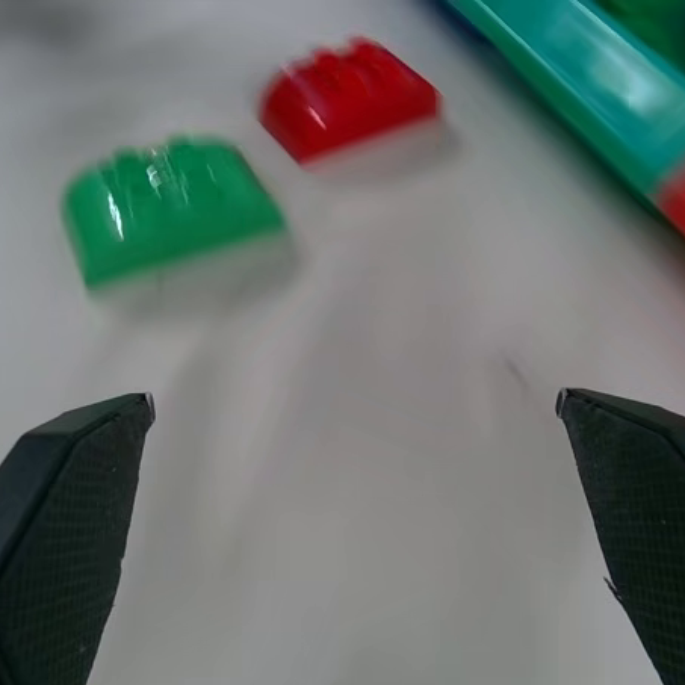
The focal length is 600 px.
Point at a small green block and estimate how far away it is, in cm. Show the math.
Location: (154, 204)
Edge pixels: (66, 230), (253, 174)
Size in the image = √((253 - 66)² + (230 - 174)²) = 195 px
True size ≈ 5.7 cm
Distance = focal length · true size / size in the image = 600 · 5.7 / 195 = 17.5 cm
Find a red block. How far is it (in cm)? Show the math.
Location: (330, 102)
Edge pixels: (262, 123), (412, 71)
Size in the image = √((412 - 262)² + (123 - 71)²) = 159 px
True size ≈ 5.7 cm
Distance = focal length · true size / size in the image = 600 · 5.7 / 159 = 21.5 cm
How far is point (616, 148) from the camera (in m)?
0.179
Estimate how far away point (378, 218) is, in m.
0.195
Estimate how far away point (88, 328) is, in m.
0.165
